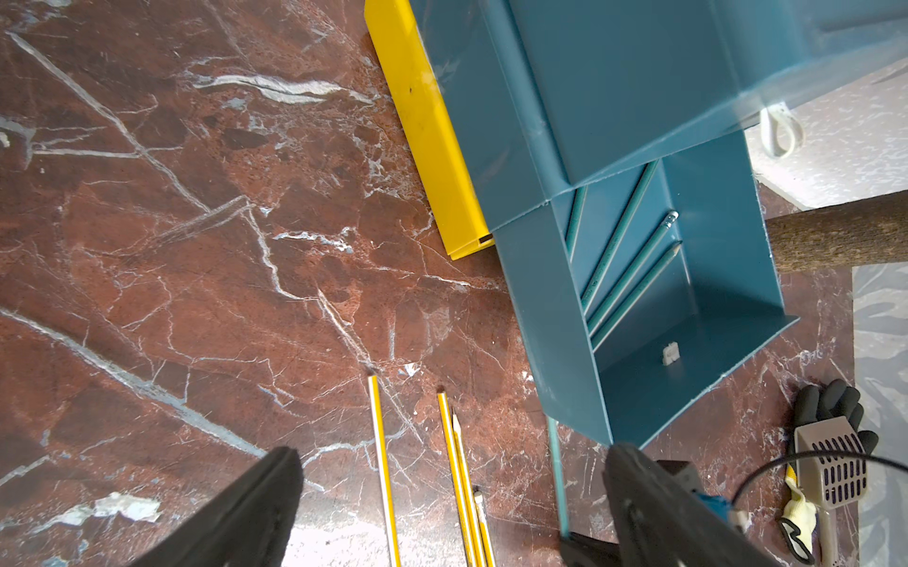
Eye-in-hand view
To center on the yellow pencil at x=373, y=379, the arm must translate left.
The along-axis distance from the fingertips to the yellow pencil at x=373, y=379 works out to 12.7 cm.
